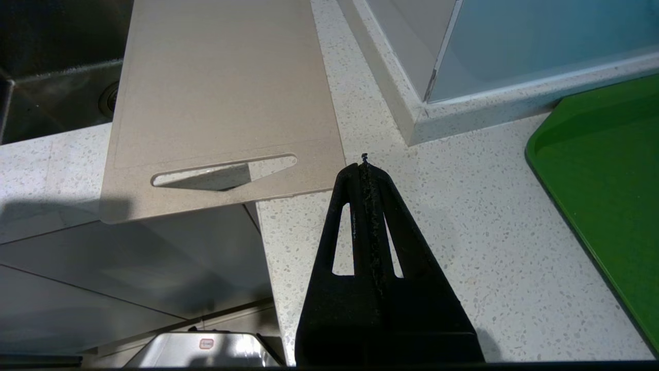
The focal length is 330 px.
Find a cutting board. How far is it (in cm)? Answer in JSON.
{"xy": [225, 99], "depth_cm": 40.9}
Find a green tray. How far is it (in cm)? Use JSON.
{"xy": [593, 143], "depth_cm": 35.4}
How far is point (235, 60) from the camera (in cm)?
44.5
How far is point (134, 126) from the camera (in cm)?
39.8
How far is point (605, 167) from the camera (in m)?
0.338
